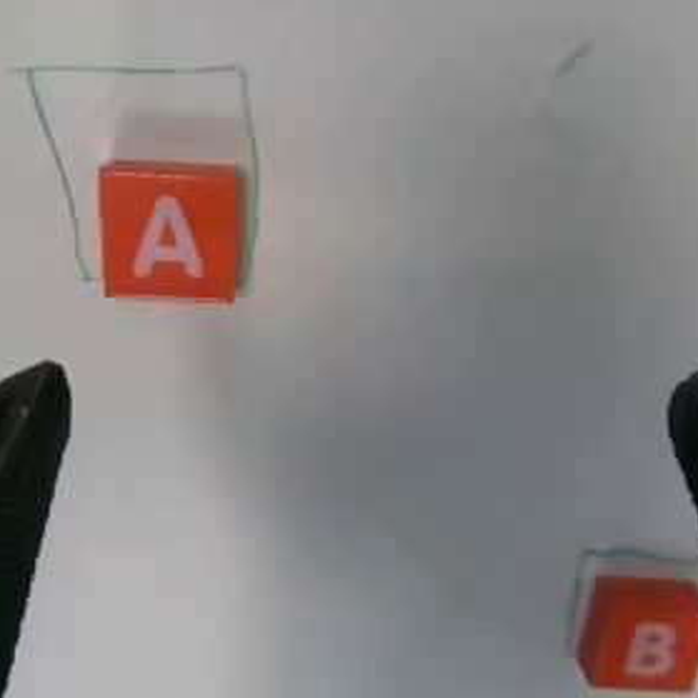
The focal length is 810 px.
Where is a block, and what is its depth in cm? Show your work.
Pixel: (168, 201)
Edge pixels: (101, 231), (241, 231)
Apparent size = 241 - 101 = 140 px
True size: about 3.1 cm
Distance = focal length * true size / apparent size = 810 * 3.1 / 140 = 17.9 cm
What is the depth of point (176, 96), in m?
0.18
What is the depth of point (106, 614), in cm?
23.8
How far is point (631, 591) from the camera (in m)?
0.23
